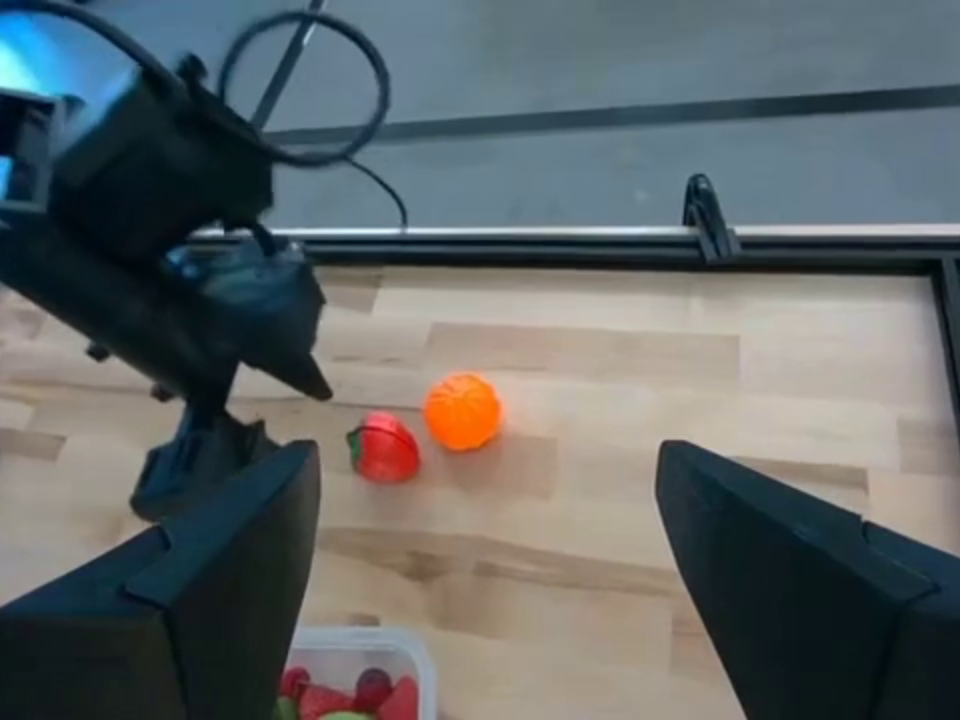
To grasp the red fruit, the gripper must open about 4.6 cm.
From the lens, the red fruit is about 43.0 cm away.
